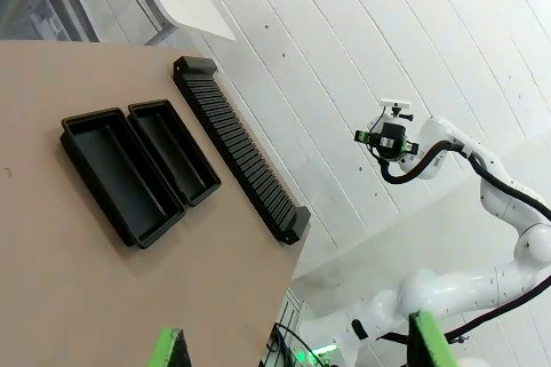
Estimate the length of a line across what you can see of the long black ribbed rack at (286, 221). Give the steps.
Actual span ~ 47.0 cm
Edges: (184, 58), (300, 238)
Apparent span = sqrt((300 - 184)**2 + (238 - 58)**2) = 214 px
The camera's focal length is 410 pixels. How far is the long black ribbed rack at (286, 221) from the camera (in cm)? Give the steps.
Depth = focal length * actual span / apparent span = 410 * 47.0 / 214 = 90.0 cm
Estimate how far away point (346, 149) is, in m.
2.001
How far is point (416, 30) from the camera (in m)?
1.809
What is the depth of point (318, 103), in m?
1.973
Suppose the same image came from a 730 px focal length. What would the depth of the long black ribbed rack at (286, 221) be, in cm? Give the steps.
Depth = focal length * actual span / apparent span = 730 * 47.0 / 214 = 160.3 cm
